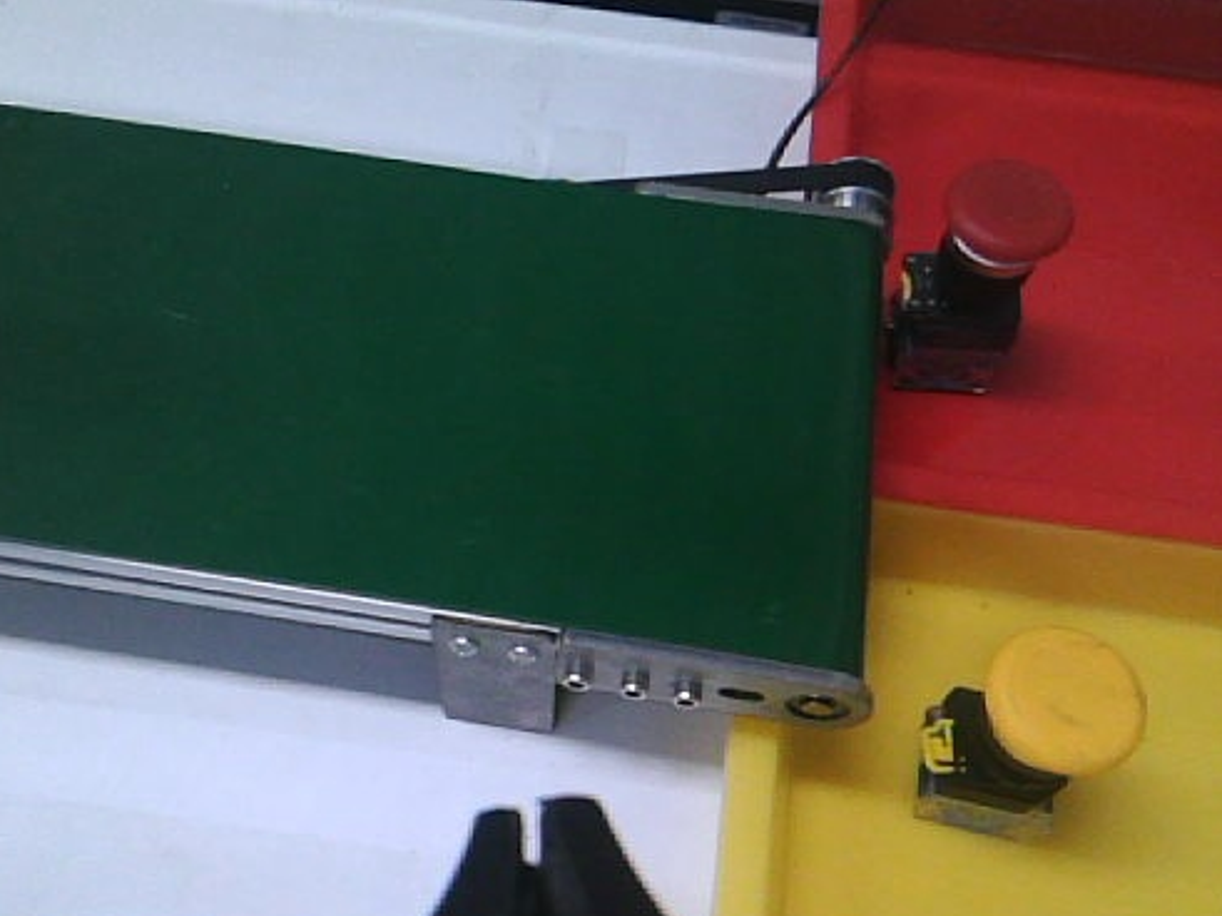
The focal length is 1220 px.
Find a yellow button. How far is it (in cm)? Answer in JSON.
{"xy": [1063, 695], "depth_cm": 29.8}
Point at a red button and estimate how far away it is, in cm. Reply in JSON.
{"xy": [1009, 210], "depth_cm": 36.6}
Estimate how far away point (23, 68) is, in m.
0.498
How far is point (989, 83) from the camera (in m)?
0.498
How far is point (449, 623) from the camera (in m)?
0.315
